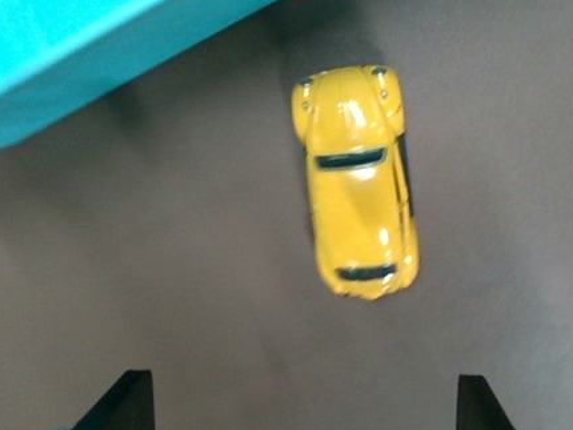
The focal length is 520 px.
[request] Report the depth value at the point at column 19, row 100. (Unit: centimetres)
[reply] The point at column 19, row 100 sits about 18.2 cm away.
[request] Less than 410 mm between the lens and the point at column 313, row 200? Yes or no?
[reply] Yes
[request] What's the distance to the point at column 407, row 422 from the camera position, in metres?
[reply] 0.271 m or so.
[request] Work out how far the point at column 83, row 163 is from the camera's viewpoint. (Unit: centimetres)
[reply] Depth: 26.8 cm.
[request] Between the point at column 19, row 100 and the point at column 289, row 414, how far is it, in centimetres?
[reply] Close to 20.0 cm.
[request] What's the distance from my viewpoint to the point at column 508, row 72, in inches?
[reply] Roughly 8.6 in from the viewpoint.
